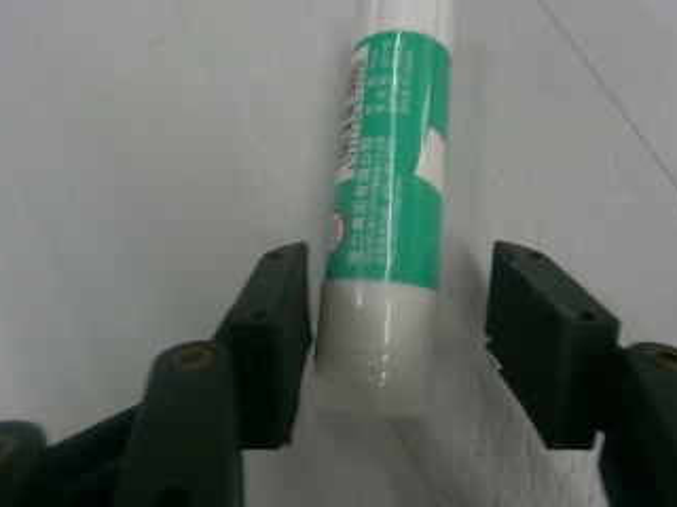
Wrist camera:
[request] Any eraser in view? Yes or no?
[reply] No.
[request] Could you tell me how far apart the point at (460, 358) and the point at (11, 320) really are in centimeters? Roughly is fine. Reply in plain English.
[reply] A straight line from the point at (460, 358) to the point at (11, 320) would be 12 cm long.
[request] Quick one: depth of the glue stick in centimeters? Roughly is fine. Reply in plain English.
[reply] The depth of the glue stick is 9 cm.
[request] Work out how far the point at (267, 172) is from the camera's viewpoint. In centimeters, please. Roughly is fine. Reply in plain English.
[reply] The distance between the lens and the point at (267, 172) is 13 cm.
